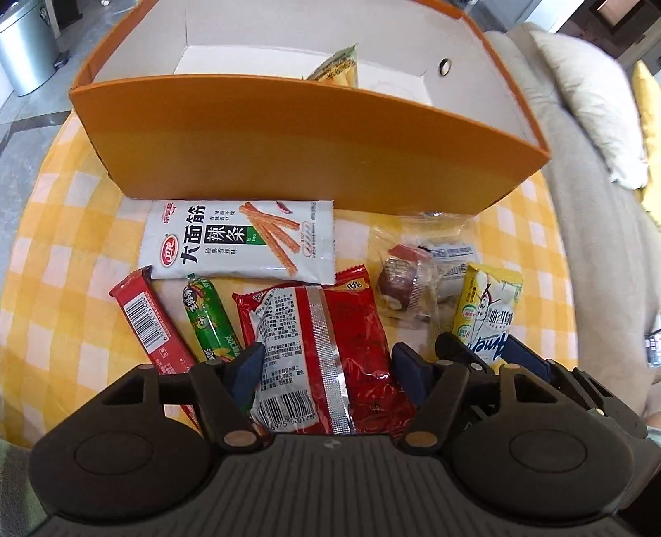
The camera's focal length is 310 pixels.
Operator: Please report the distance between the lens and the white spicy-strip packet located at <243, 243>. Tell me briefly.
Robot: Somewhere near 19.5 cm.
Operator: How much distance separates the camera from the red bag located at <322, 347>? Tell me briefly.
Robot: Approximately 14.1 cm.
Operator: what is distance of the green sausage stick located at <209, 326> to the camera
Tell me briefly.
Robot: Somewhere near 16.7 cm.
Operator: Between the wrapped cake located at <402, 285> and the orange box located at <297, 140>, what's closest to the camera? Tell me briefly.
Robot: The orange box is closer to the camera.
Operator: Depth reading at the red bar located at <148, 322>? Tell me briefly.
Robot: Roughly 16.1 cm.
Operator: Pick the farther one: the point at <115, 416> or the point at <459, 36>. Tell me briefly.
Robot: I think the point at <459, 36>.
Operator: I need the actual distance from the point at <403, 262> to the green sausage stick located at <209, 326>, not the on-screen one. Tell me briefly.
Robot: It's about 12.6 cm.
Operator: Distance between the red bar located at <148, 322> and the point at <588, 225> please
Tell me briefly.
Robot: Somewhere around 61.0 cm.
